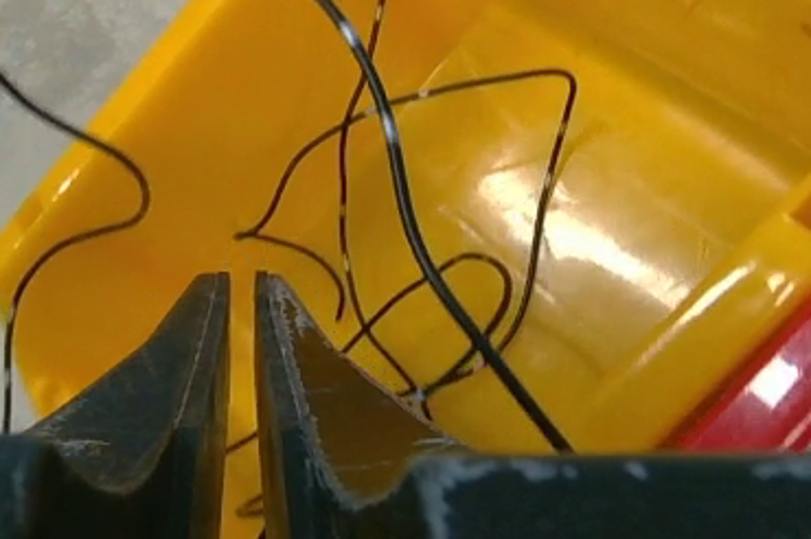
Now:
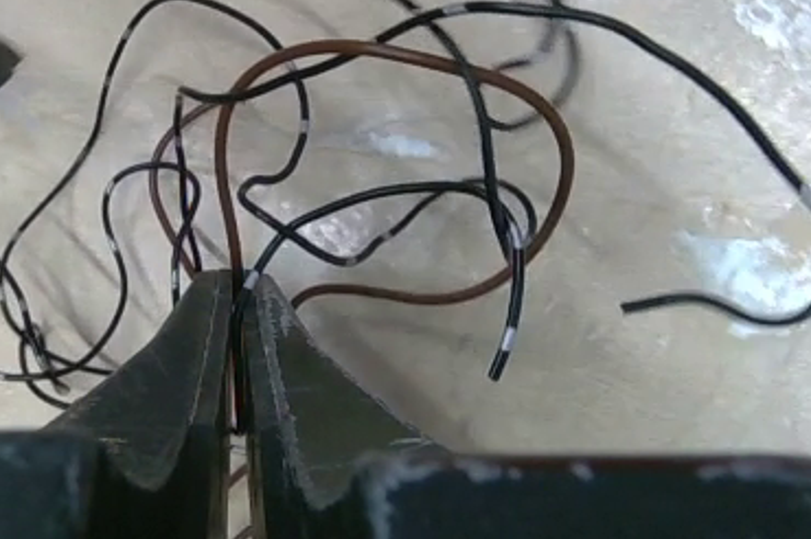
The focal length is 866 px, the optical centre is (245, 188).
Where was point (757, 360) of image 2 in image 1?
out of view
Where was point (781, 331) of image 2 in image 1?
out of view
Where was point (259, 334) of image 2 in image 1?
on the gripper
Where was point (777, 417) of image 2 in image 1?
out of view
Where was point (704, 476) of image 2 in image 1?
on the gripper
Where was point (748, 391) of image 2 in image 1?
out of view
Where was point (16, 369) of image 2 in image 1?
out of view
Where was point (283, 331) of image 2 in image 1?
on the gripper
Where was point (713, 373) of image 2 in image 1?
out of view
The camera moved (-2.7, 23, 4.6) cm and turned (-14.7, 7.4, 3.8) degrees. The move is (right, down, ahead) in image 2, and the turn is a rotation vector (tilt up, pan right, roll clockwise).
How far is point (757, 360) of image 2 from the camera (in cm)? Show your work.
In image 1: out of view, so can't triangulate
Estimated depth ≈ 14.1 cm
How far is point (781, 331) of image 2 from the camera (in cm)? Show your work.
In image 1: out of view, so can't triangulate
Estimated depth ≈ 14.0 cm
